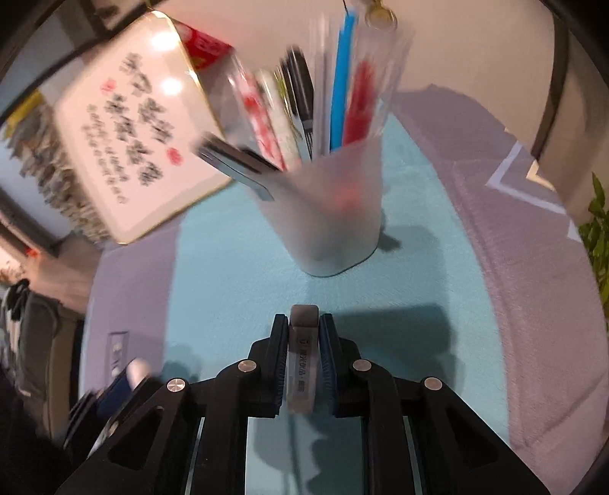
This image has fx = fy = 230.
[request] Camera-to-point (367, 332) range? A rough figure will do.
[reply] About 13 centimeters
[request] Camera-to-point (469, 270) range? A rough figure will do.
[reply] About 13 centimeters
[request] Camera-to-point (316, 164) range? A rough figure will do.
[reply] About 7 centimeters
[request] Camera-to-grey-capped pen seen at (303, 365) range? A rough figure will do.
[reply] About 11 centimeters
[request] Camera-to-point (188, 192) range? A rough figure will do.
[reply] About 22 centimeters
